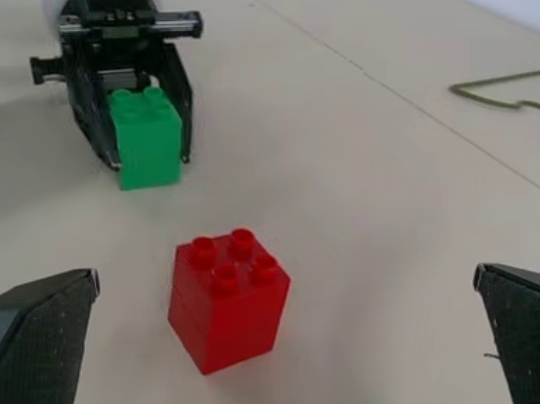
**The green cube at pixel [146, 119] less wide than 7 cm?**
yep

**Need the closer of the green cube at pixel [146, 119] and the red cube at pixel [231, 286] to the camera.**
red cube

**What's the physical length of the green cube at pixel [146, 119]? Give it in cm.**
4.8

**What distance is there between the green cube at pixel [146, 119] and the red cube at pixel [231, 286]? Give it in cm.**
12.2

